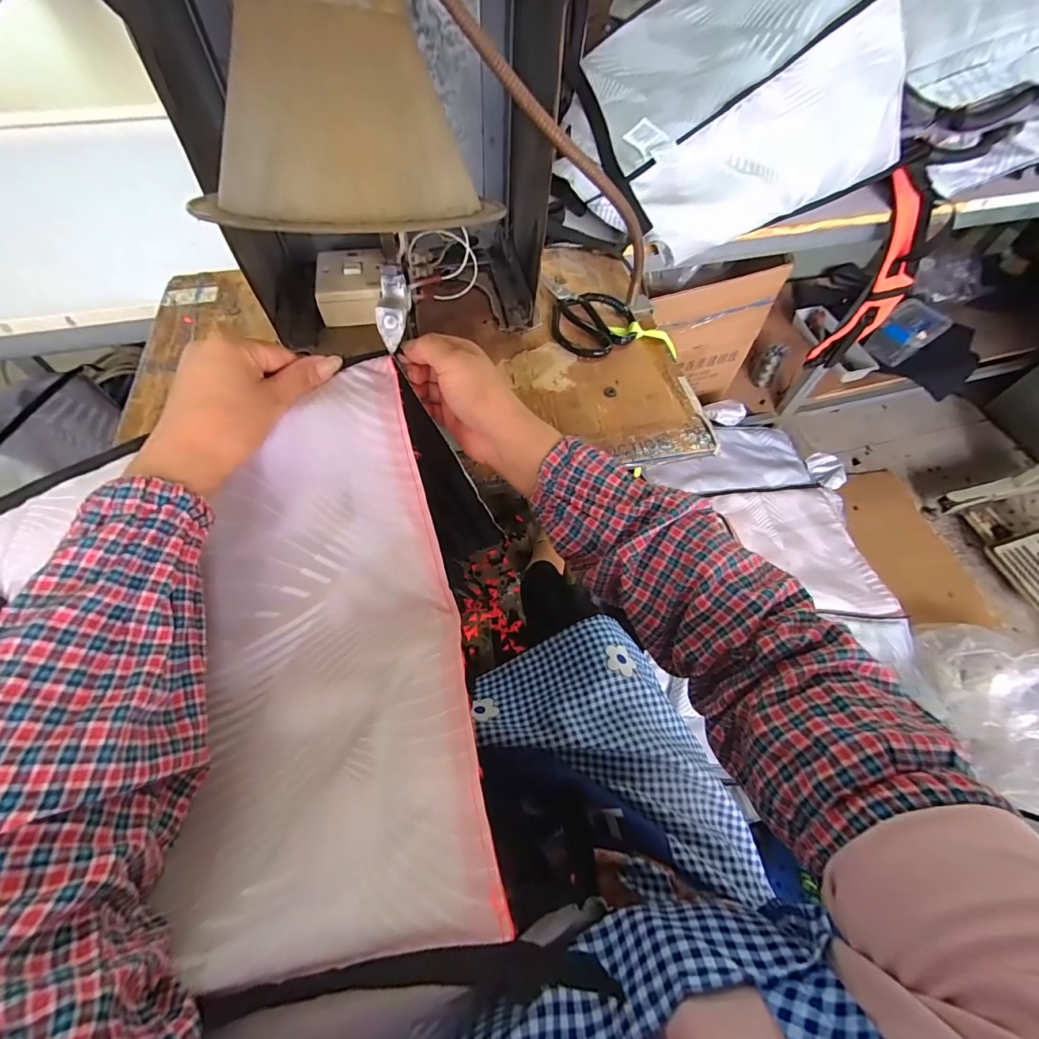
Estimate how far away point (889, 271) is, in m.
0.820
